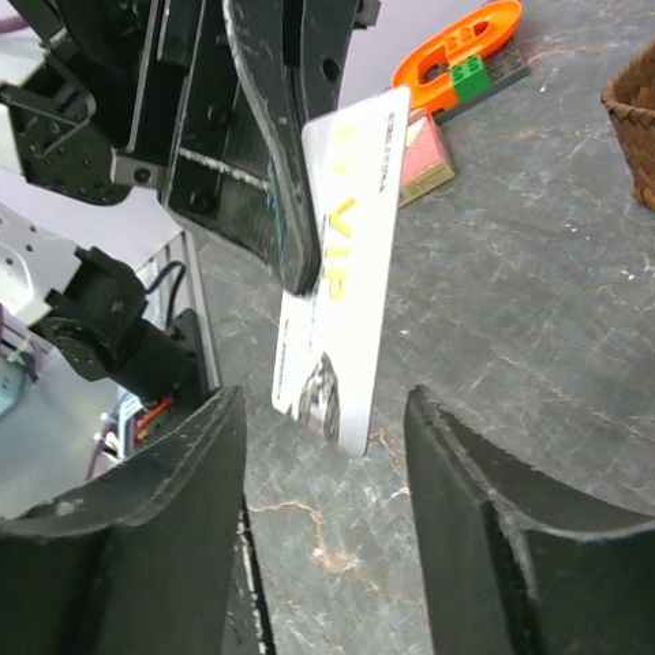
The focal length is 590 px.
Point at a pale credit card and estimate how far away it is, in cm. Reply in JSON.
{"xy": [356, 139], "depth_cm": 14.7}
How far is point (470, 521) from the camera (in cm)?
7.1
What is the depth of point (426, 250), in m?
0.464
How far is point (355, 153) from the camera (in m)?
0.147
